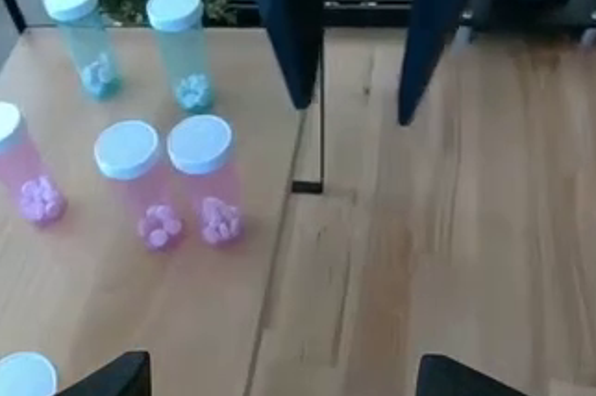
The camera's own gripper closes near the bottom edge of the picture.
The range from the camera to the white cap near column 21, row 378 is 19 cm.
For the fingers to line up with the white cap near column 21, row 378, the hand should shift 8 cm left.
